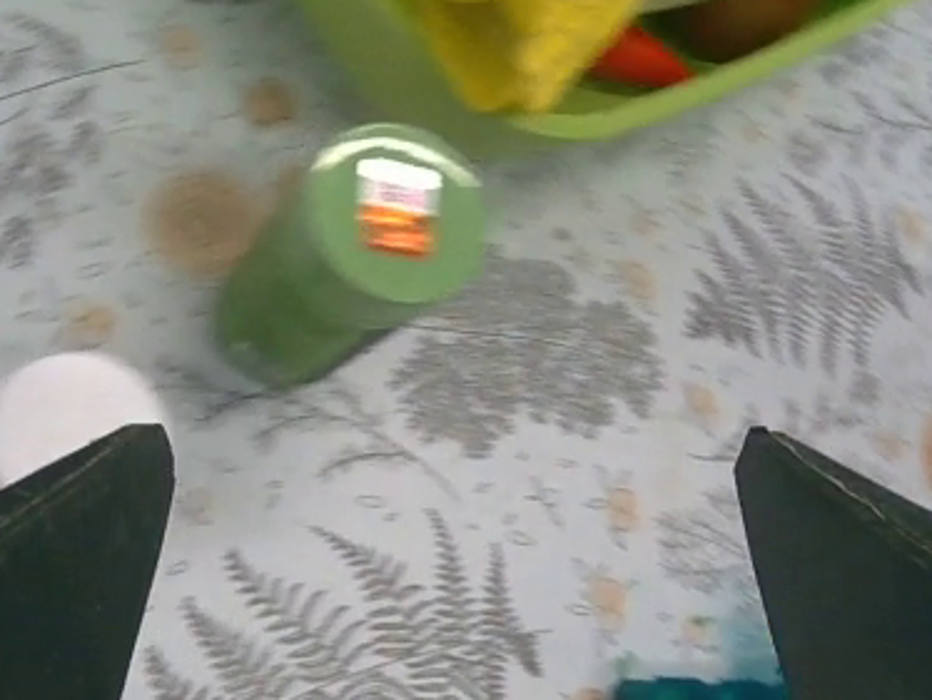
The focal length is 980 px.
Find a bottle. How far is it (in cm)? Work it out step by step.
Location: (375, 240)
Edge pixels: (302, 186), (389, 331)
Size in the image = sqrt((389 - 302)^2 + (331 - 186)^2) = 169 px
Physical size: about 4.5 cm
Distance from the camera = focal length * physical size / size in the image = 980 * 4.5 / 169 = 26.1 cm
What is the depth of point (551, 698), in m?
0.347
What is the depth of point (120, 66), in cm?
33.6
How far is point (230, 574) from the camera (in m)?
0.309
